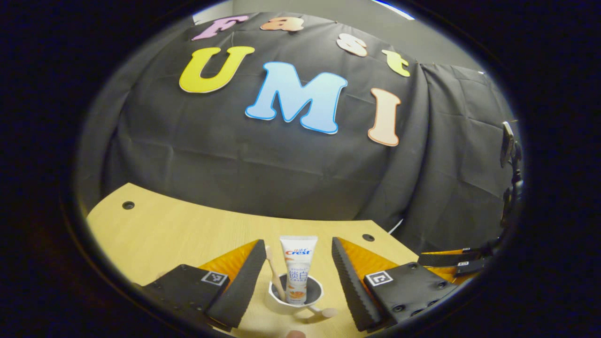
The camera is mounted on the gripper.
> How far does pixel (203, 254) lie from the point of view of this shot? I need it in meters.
approximately 0.266 m
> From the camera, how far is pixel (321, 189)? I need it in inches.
approximately 27.6 in
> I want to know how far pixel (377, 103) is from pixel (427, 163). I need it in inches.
approximately 19.2 in
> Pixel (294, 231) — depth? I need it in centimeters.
approximately 51.9 cm
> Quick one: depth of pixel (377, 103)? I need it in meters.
approximately 0.637 m
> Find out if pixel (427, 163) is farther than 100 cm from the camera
no
